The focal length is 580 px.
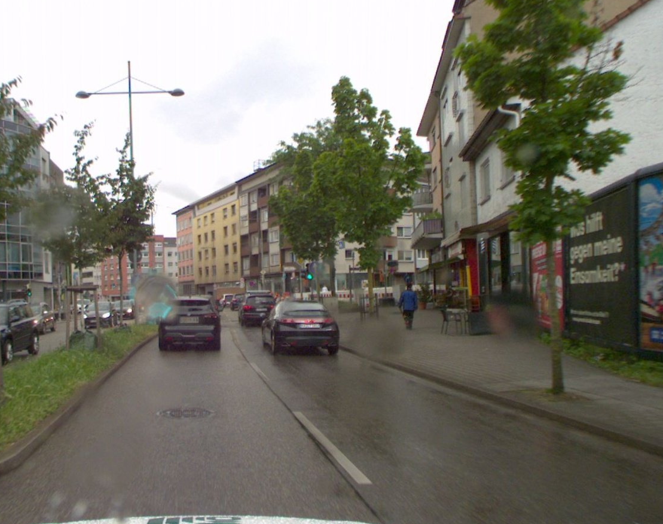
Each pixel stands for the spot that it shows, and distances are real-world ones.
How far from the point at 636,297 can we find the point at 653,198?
1.47m

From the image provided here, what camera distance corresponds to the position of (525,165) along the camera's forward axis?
8.78 metres

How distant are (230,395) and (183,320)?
742cm

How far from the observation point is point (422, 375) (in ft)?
38.0

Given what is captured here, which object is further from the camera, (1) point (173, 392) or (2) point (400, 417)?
(1) point (173, 392)

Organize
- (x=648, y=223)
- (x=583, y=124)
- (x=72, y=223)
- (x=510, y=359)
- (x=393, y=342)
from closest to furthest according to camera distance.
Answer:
1. (x=583, y=124)
2. (x=648, y=223)
3. (x=72, y=223)
4. (x=510, y=359)
5. (x=393, y=342)

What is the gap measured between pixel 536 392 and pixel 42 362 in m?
8.12

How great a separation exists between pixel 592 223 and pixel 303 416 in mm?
7770

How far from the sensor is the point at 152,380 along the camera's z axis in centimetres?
1022

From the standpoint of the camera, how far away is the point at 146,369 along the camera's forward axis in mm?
11310

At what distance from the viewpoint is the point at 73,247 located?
40.1ft

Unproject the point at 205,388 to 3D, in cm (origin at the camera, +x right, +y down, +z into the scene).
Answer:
(-211, 207, 930)

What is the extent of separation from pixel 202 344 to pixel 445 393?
26.5 ft

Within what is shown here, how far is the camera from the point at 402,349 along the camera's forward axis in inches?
613

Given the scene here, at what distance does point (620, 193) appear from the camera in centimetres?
1128

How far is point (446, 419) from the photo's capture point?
24.9 ft

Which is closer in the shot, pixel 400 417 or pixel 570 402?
pixel 400 417

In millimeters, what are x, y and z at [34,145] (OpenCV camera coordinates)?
(-3585, -1406, 6431)

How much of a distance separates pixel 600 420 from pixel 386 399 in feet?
8.59

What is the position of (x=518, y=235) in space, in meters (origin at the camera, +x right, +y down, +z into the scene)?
(2.47, -0.33, 9.23)

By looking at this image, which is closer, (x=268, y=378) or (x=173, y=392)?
(x=173, y=392)

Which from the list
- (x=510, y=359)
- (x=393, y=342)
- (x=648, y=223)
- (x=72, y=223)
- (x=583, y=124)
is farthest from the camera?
(x=393, y=342)

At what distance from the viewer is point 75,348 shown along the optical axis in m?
11.2
